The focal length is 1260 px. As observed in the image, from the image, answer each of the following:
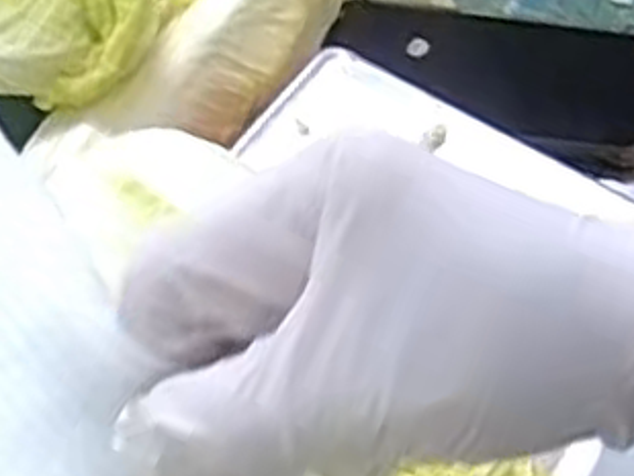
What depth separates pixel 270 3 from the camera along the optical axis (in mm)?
572

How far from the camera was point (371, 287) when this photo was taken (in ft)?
0.74

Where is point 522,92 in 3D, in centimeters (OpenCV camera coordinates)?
(10.0, -7.1, 60.5)

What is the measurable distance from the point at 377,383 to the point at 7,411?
7.1 cm

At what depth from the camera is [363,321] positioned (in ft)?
0.74

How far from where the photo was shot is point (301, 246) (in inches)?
9.11

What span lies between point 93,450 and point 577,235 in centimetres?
9.8

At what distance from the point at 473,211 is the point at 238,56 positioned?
13.71 inches

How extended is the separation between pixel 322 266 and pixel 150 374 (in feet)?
0.14

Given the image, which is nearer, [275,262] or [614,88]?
[275,262]

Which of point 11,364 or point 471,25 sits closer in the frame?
point 11,364

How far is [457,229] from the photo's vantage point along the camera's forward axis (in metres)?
0.23

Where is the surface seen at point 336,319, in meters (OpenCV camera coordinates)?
(0.004, 0.014, 0.224)

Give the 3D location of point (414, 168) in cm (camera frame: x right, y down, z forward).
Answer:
(1.8, -1.3, 23.2)

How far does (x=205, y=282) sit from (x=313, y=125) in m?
0.26

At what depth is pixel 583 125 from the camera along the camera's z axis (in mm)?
596

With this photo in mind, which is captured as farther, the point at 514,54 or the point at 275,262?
the point at 514,54

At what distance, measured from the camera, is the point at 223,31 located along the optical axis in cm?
56.3

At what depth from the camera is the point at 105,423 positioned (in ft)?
0.80

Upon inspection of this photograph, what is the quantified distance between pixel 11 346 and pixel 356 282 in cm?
7.0

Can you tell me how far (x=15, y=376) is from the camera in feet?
0.81
